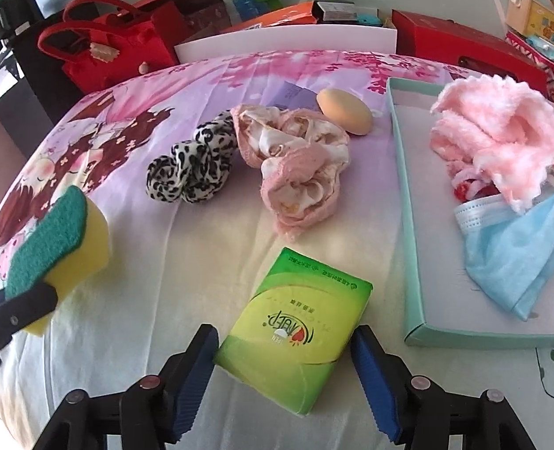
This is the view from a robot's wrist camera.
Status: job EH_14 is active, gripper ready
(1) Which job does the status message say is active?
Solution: EH_14
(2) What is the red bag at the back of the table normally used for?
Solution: Carrying personal belongings
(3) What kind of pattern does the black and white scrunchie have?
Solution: Irregular spots
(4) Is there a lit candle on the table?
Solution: No, there isn't
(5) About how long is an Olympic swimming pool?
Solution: 50 metres
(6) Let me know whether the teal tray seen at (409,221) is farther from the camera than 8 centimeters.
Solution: yes
